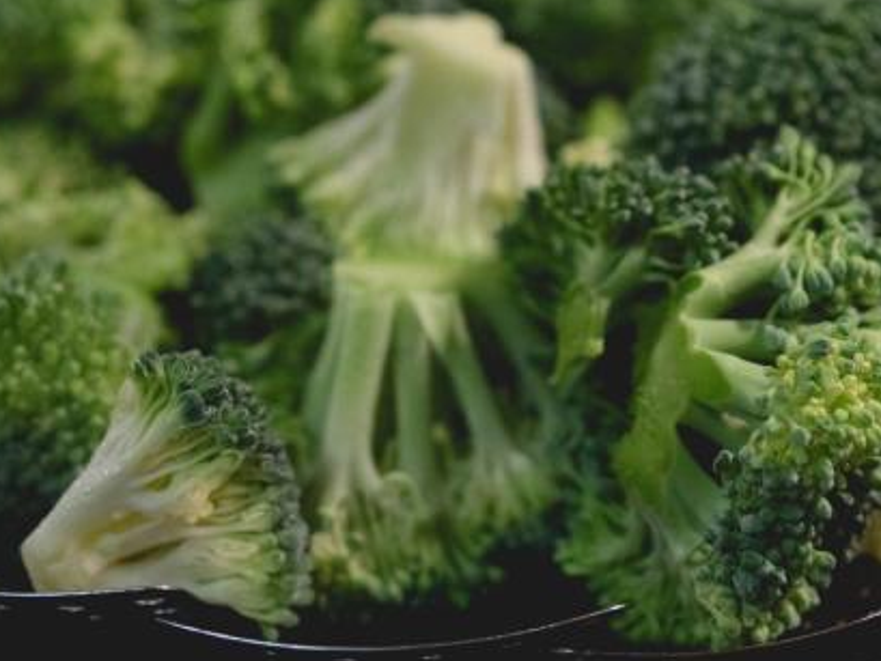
Q1. What depth does the camera see the broccoli near (421, 317) at, in mm? Format: JSON
A1. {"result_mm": 381}

Q2. Point (173, 145) is less than 670 mm from camera, true? Format: JSON
A2. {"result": true}

Q3. Depth estimate for point (104, 229), please. Report lengths in mm. Format: JSON
A3. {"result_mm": 398}

Q4. Would you say point (89, 324) sits under 270 mm away from the camera? Format: JSON
A4. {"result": false}

